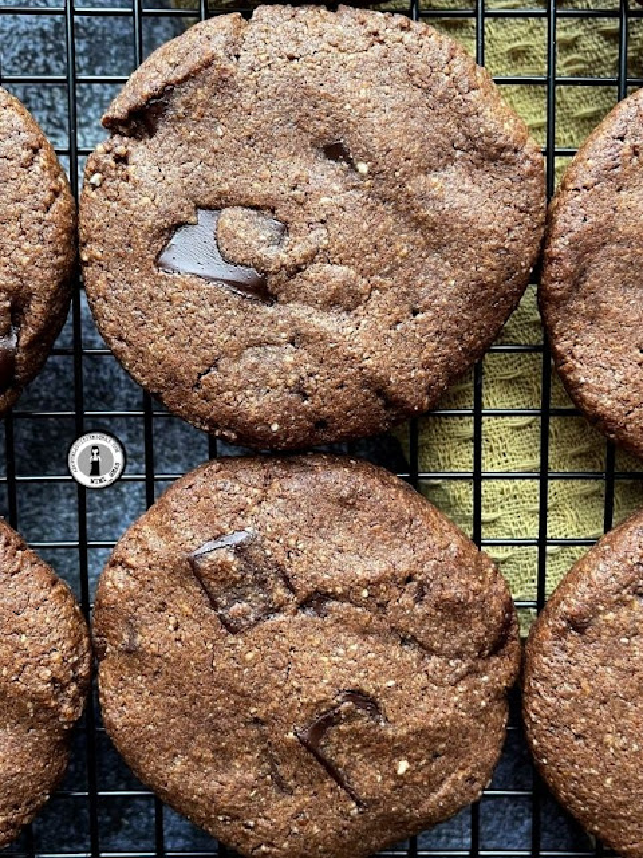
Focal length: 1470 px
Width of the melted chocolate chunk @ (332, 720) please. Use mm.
16
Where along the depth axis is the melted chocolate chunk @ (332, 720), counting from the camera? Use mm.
274
